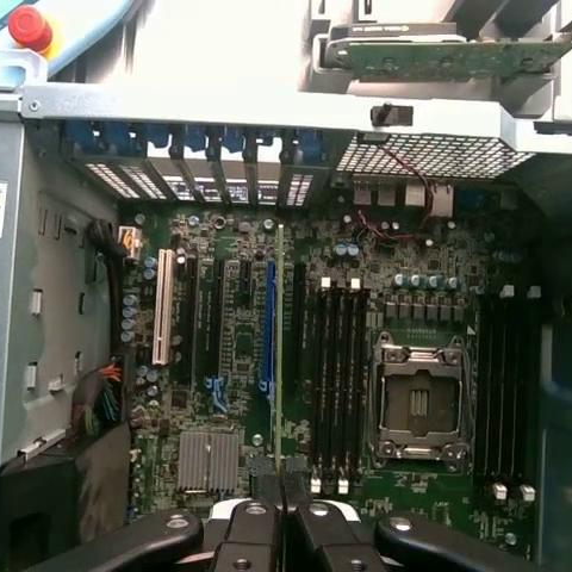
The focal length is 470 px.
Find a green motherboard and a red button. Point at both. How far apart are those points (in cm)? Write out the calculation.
Green motherboard: pixel (390, 288), depth ~ 36.2 cm
Red button: pixel (30, 29), depth ~ 33.7 cm
Gap in the image plane ~ 32.8 cm
Depth gap = 36.2 - 33.7 = 2.5 cm
Distance = sqrt(gap in the image plane**2 + depth gap**2) = sqrt(32.8**2 + 2.5**2) = 32.9 cm
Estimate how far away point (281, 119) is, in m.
0.216
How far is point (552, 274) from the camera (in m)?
0.346
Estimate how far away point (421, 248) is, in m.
0.363
